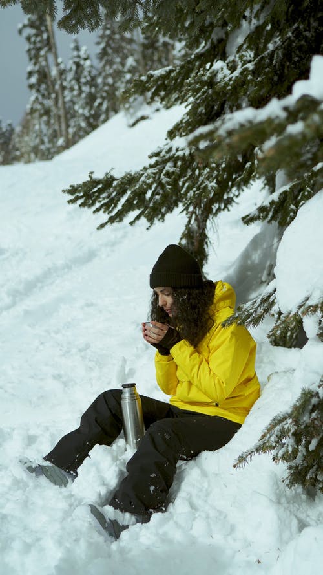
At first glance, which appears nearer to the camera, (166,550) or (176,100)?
(166,550)

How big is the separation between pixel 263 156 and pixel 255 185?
36.9ft

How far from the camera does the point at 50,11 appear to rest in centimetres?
308

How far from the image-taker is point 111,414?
357 centimetres

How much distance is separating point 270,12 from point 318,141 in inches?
107

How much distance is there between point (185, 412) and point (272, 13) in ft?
10.7

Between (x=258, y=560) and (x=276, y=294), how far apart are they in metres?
1.36

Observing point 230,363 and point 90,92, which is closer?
point 230,363

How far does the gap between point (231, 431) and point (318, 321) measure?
4.93 ft

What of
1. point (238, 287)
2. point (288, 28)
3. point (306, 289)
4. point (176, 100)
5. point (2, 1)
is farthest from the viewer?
point (238, 287)

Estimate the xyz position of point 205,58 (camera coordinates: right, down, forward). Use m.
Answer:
(0.45, -2.36, 4.68)

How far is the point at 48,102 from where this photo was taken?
119 ft

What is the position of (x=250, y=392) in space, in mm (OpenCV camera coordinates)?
(665, 783, 3373)

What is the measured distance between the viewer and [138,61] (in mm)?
34969

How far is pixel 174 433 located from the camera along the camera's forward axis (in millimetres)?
3096

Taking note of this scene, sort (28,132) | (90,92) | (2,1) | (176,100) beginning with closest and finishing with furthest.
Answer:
(2,1) → (176,100) → (90,92) → (28,132)

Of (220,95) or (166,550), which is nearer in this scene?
(166,550)

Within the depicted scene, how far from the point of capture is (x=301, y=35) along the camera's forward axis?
3857mm

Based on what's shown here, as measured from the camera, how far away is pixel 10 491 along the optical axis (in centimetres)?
303

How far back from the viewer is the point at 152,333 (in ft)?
11.3

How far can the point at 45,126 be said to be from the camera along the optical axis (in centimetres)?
4844

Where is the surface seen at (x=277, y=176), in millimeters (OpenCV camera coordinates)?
(1205, -1148, 4715)

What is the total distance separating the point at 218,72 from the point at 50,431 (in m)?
3.64
